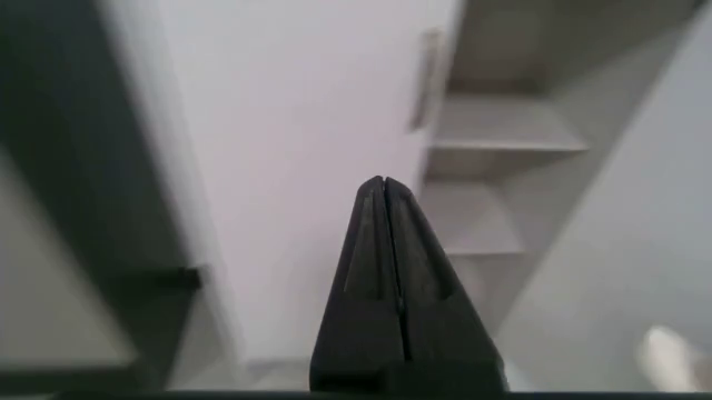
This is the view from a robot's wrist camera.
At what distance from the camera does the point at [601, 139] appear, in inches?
About 18.2 in from the camera.
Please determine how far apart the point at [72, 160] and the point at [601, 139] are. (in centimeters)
Close to 61.6 cm.
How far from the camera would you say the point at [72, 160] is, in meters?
Roughly 0.373 m from the viewpoint.
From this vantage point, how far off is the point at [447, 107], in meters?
Depth: 0.557 m.
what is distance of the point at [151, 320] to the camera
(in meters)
About 0.550 m from the camera.
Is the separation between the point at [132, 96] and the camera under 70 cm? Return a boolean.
true
